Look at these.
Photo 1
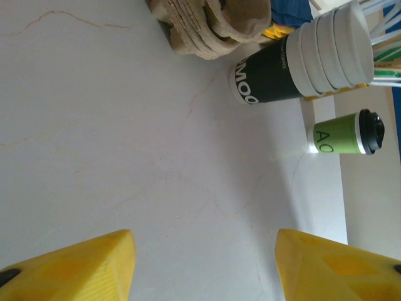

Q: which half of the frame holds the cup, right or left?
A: Right
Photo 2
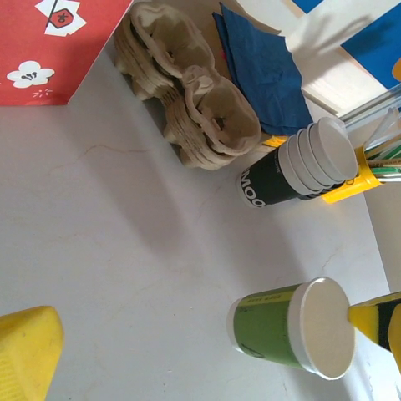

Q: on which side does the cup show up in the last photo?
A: Right
